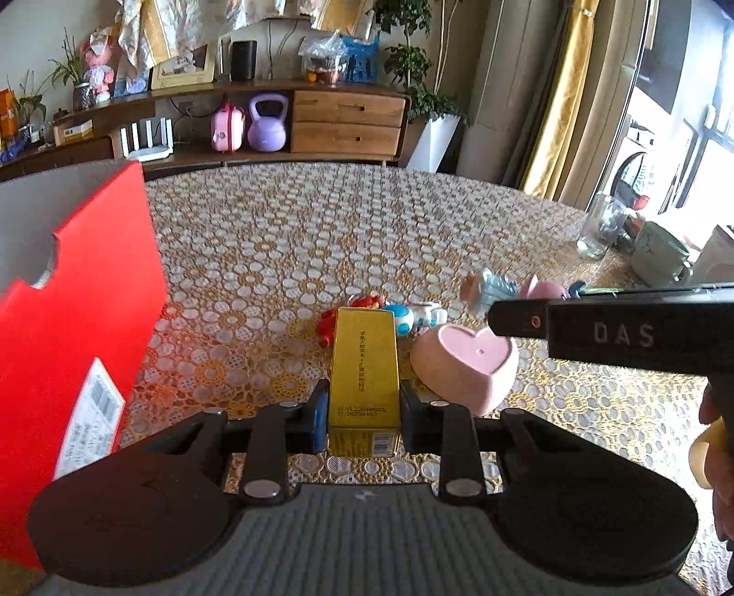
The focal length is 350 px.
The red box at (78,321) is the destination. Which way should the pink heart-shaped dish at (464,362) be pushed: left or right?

left

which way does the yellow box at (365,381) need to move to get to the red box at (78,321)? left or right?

left

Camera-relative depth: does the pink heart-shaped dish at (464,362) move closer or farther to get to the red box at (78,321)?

closer

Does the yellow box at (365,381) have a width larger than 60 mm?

no

